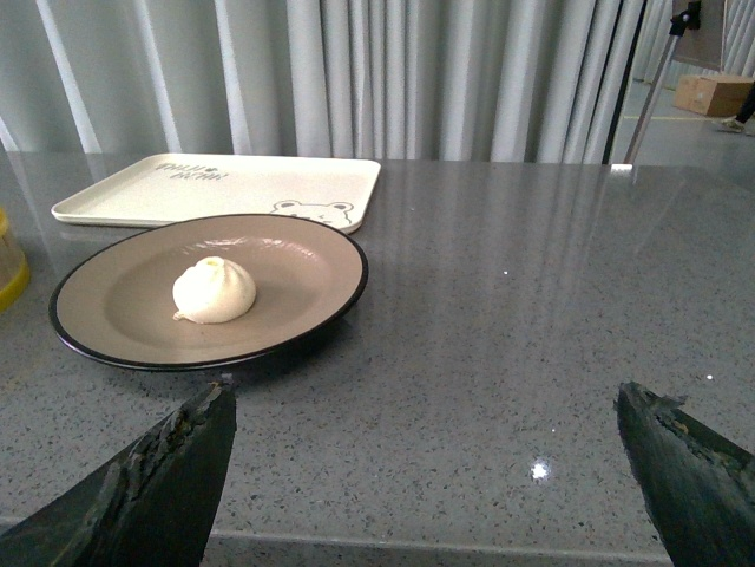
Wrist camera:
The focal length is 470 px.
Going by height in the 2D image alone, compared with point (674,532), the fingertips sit higher.
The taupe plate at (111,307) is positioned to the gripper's left.
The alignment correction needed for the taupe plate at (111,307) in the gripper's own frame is 7.9 in left and 4.3 in down.
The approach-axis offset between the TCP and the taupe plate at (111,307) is 8.1 in.
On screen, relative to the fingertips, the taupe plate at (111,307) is higher.
